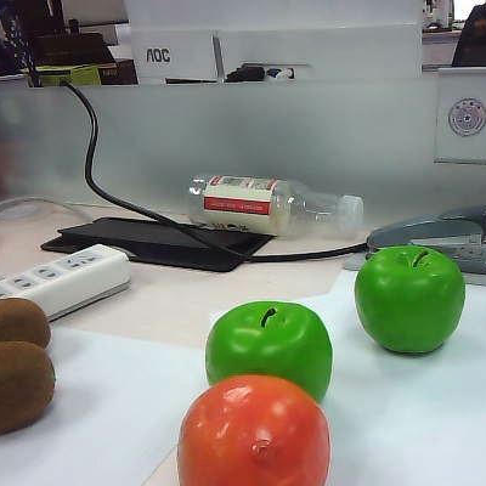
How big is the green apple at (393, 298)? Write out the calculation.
Actual size ≈ 7.6 cm
Endpoints: (355, 298), (463, 298)
Apparent size = 463 − 355 = 108 px
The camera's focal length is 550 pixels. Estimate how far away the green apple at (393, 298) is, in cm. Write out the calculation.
Distance = focal length × actual size ÷ apparent size = 550 × 7.6 ÷ 108 = 38.7 cm
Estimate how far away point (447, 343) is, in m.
0.424
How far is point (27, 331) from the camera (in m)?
0.425
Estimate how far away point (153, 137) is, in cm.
71.1
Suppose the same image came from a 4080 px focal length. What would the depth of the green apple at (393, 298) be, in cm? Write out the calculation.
Distance = focal length × actual size ÷ apparent size = 4080 × 7.6 ÷ 108 = 287.1 cm
